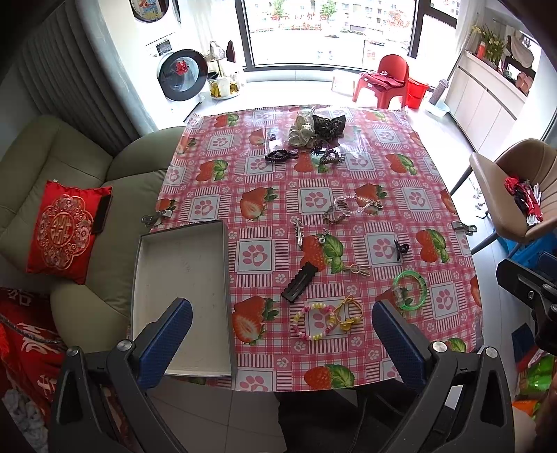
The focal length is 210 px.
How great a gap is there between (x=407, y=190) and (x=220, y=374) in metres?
0.559

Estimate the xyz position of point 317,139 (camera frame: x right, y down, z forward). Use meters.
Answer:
(0.102, -0.273, 0.544)

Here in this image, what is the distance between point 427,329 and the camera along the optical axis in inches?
12.34

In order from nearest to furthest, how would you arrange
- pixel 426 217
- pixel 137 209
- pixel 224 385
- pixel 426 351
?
pixel 426 351
pixel 224 385
pixel 426 217
pixel 137 209

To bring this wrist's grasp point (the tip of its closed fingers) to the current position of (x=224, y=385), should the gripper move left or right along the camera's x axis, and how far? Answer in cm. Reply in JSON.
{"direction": "left", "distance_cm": 9.8}

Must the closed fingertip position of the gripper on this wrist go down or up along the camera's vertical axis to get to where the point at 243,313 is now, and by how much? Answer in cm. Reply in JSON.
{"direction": "down", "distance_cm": 10.0}

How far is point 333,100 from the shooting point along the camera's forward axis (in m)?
1.658

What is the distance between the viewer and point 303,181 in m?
0.488

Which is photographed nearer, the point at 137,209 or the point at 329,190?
the point at 329,190

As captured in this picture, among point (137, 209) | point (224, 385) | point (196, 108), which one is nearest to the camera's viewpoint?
point (224, 385)

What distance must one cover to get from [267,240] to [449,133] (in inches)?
85.82

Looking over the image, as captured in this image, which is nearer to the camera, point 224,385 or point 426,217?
point 224,385

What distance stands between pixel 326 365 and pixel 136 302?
1.266ft

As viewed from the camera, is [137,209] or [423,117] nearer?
[137,209]

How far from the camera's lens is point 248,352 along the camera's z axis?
0.333 meters

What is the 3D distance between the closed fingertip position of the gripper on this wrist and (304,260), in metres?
0.273

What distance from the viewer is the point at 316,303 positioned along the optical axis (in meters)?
0.363

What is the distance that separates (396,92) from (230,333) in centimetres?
198.0

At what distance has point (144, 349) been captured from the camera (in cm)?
6.6

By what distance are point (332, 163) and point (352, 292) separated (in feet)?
1.046

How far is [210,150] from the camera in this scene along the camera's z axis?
0.577m

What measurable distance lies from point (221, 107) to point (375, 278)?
2.093m

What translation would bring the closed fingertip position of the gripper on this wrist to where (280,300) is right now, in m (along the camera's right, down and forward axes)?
(-0.001, 0.077, 0.240)

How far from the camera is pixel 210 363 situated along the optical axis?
321 millimetres

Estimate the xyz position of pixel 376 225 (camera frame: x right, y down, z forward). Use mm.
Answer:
(202, -27, 420)

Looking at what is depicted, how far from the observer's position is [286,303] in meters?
0.368

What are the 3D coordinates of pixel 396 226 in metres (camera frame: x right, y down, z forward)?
(0.249, -0.025, 0.415)
